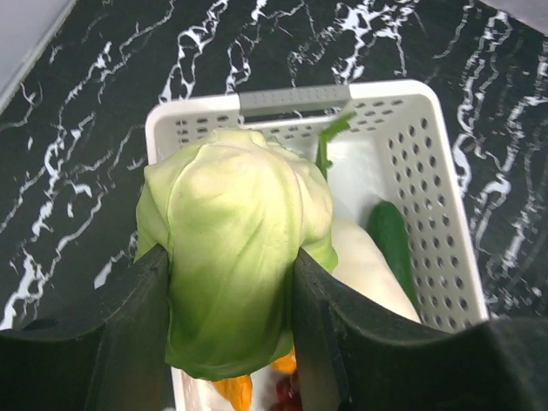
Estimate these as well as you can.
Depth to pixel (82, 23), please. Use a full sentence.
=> Along the camera's viewing axis, pixel (82, 23) is 33 cm out.
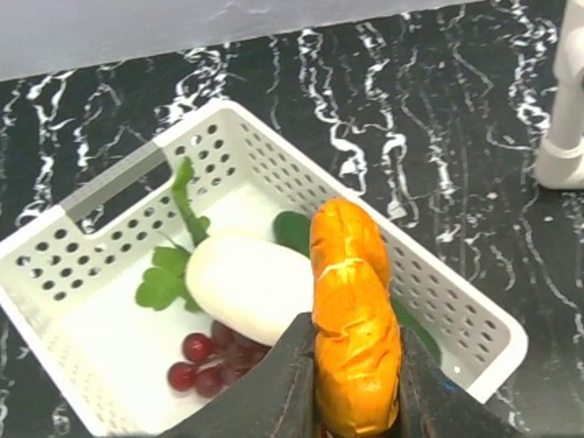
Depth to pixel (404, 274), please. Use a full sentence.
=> Along the camera's viewing axis, pixel (404, 274) is 38 cm out.
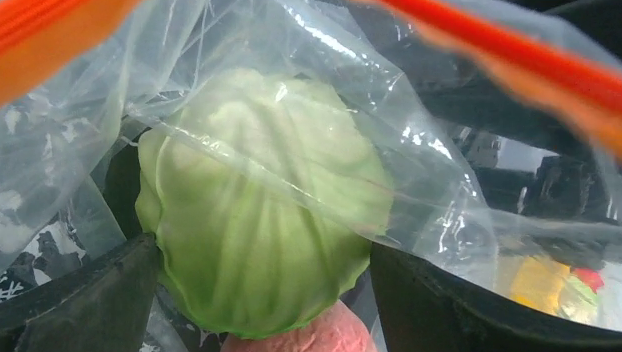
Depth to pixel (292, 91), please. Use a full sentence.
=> Along the camera's viewing axis, pixel (292, 91) is 14 cm out.
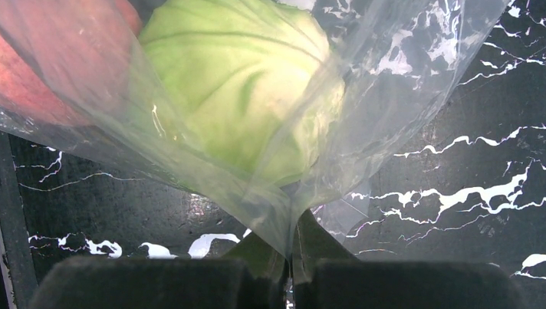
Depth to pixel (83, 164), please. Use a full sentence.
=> Along the camera's viewing axis, pixel (83, 164) is 21 cm out.
